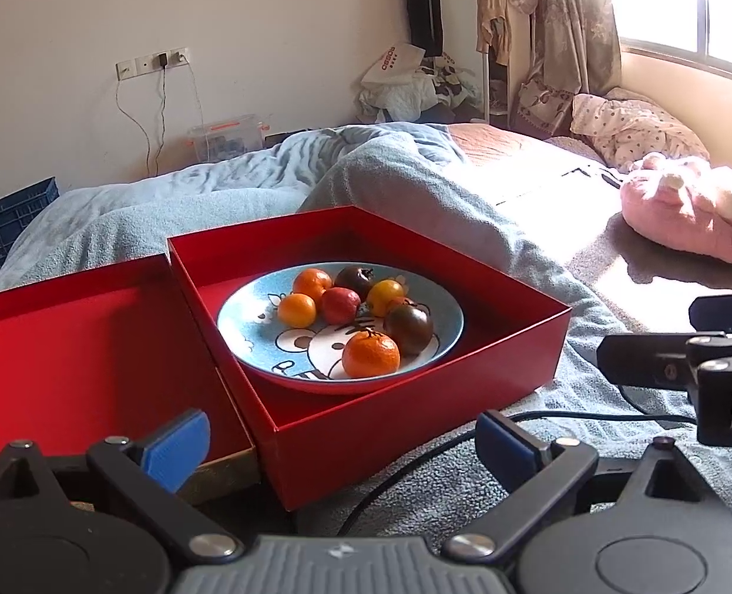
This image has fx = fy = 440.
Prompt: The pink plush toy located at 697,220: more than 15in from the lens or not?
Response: yes

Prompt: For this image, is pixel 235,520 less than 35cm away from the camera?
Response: yes

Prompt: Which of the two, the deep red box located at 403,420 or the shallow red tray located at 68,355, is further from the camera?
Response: shallow red tray

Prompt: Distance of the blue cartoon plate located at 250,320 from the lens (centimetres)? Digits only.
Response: 39.0

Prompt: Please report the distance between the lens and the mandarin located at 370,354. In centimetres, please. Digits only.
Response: 31.0

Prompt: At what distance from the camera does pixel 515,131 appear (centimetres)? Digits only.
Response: 208.2

